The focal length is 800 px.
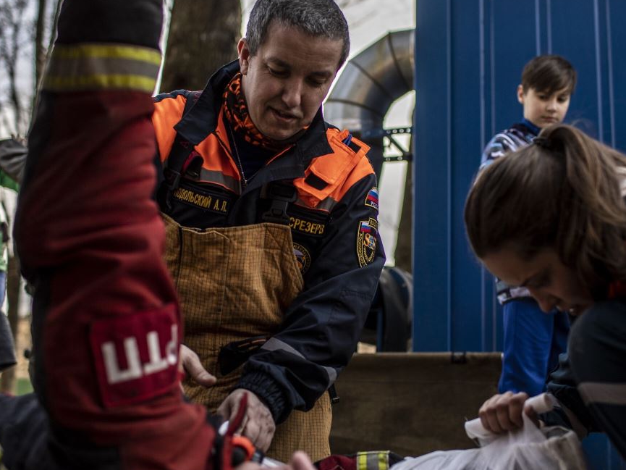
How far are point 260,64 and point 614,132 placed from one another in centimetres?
320

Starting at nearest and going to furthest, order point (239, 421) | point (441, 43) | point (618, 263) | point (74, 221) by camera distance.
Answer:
1. point (74, 221)
2. point (618, 263)
3. point (239, 421)
4. point (441, 43)

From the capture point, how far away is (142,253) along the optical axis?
1.34m

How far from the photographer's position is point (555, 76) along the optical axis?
13.4ft

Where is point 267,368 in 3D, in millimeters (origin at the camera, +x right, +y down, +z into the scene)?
(-127, 374, 2255)

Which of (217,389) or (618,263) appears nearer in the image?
(618,263)

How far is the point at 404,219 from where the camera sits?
37.4ft

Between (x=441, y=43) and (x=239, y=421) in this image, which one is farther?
(x=441, y=43)

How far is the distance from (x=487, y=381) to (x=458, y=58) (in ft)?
7.14

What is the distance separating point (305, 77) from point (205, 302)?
759mm

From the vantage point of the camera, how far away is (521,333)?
12.2 ft

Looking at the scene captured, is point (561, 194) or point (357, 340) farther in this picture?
point (357, 340)

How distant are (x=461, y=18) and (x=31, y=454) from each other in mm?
4519

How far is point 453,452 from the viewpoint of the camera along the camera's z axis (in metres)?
2.01

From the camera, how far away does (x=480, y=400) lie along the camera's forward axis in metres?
4.40

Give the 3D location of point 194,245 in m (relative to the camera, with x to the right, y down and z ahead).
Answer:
(-0.35, 0.03, 2.37)

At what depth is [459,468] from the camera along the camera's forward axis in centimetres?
188

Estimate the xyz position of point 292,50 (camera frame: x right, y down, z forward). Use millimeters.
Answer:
(-65, -568, 2468)

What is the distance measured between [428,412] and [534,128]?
165 cm

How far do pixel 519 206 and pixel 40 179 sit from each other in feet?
3.14

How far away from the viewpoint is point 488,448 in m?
1.91

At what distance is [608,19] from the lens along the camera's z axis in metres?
5.09

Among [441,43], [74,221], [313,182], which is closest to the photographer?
[74,221]
